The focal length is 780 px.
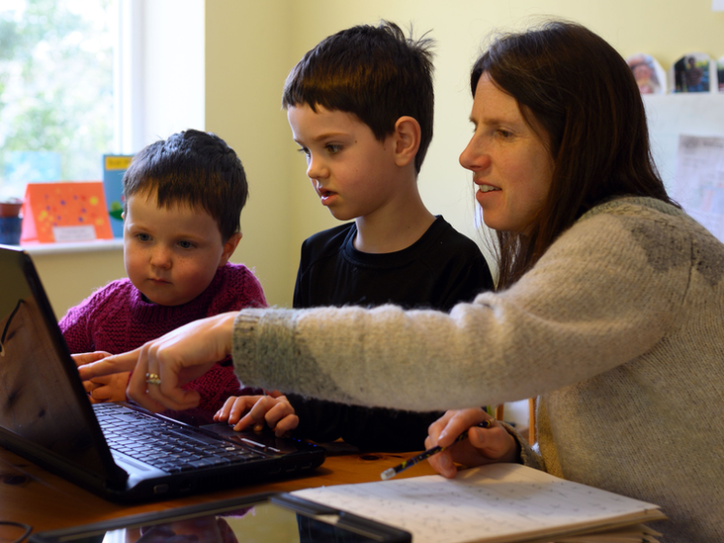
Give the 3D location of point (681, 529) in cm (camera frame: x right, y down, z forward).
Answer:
(33, 26, 80)

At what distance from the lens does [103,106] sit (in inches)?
103

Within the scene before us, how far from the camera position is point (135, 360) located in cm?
85

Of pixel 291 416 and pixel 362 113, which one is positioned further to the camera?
pixel 362 113

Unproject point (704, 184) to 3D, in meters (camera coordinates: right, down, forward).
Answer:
(0.96, -0.24, 2.18)

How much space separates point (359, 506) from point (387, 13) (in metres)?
2.25

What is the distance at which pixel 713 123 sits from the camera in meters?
2.15

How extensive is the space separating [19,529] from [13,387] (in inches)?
7.8

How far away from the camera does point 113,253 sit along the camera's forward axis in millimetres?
2360

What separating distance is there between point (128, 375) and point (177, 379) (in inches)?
14.3

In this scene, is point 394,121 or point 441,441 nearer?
point 441,441

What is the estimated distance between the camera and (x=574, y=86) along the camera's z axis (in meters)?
0.89

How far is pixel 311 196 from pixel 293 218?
0.11 metres

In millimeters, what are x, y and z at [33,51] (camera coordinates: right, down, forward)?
(-1024, -684, 2419)

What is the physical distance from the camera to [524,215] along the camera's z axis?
3.09 ft

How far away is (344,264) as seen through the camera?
53.2 inches

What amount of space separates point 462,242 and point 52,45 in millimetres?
1789

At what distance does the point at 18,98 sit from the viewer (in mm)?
2394

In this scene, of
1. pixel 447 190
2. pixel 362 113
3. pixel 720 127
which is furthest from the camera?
pixel 447 190

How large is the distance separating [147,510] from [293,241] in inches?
87.3

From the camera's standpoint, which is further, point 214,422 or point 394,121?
point 394,121

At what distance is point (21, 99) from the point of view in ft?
7.88

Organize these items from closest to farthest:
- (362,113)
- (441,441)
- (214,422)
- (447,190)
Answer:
1. (441,441)
2. (214,422)
3. (362,113)
4. (447,190)
